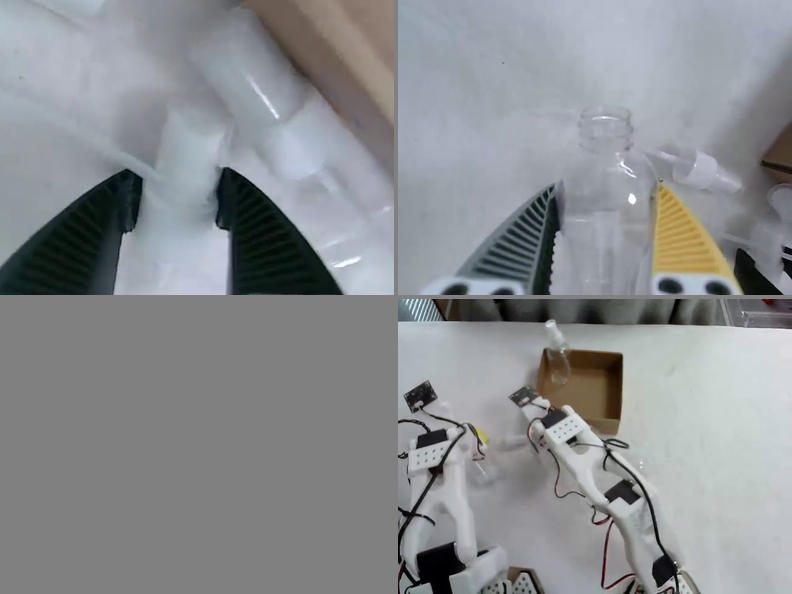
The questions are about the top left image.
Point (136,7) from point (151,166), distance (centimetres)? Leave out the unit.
4.7

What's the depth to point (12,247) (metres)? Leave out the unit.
0.132

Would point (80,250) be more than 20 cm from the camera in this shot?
no

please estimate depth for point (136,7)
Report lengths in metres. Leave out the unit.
0.111

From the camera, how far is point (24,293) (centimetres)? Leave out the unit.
8.4

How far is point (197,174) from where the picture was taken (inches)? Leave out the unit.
4.7

